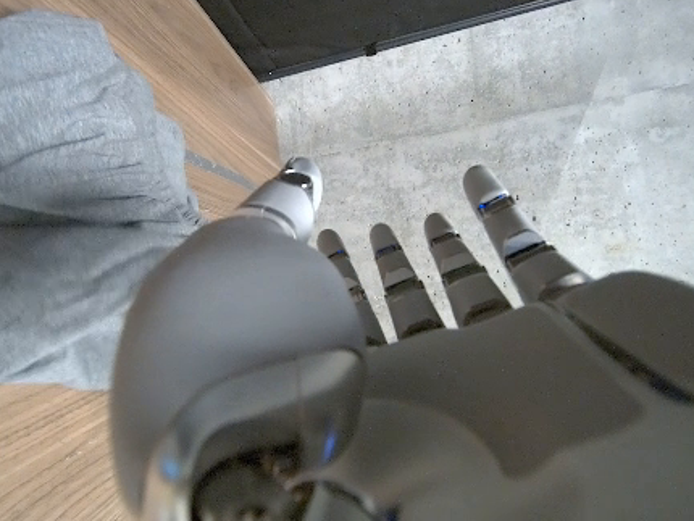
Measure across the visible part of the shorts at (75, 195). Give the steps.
True size ≈ 27.8 cm
Edges: (66, 385), (84, 19)
Apparent size = √((84 - 66)² + (385 - 19)²) = 366 px
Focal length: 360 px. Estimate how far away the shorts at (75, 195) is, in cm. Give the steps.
Depth = focal length · true size / apparent size = 360 · 27.8 / 366 = 27.3 cm
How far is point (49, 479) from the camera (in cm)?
25.5
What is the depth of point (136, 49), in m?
0.41
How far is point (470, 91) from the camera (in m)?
0.87
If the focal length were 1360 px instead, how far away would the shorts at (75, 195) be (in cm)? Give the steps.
Depth = focal length · true size / apparent size = 1360 · 27.8 / 366 = 103.3 cm
